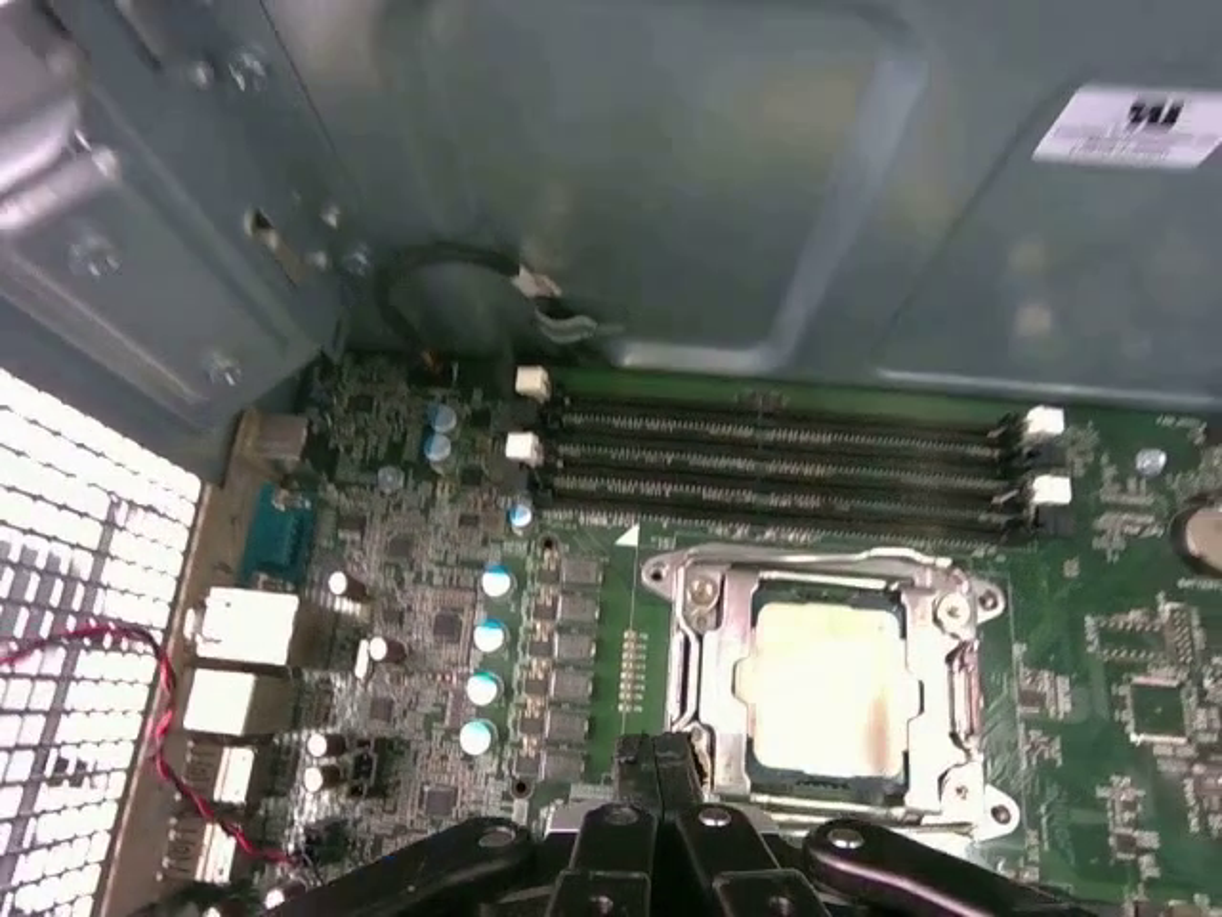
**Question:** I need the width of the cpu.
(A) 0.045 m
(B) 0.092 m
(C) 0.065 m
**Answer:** (A) 0.045 m

